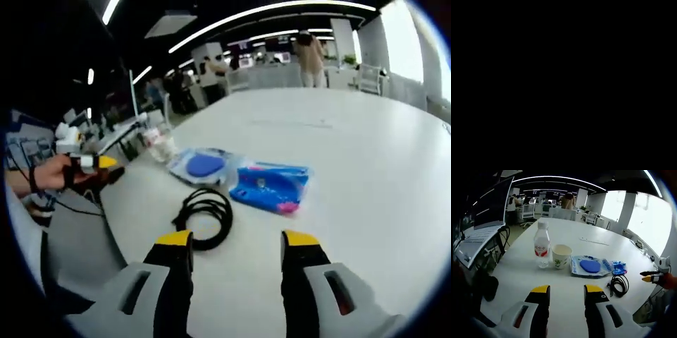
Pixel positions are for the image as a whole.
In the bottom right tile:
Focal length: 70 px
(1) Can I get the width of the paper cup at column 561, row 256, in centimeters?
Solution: About 6.1 centimeters.
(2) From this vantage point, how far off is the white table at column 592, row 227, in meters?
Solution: About 0.961 meters.
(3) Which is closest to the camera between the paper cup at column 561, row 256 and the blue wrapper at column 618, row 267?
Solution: The paper cup.
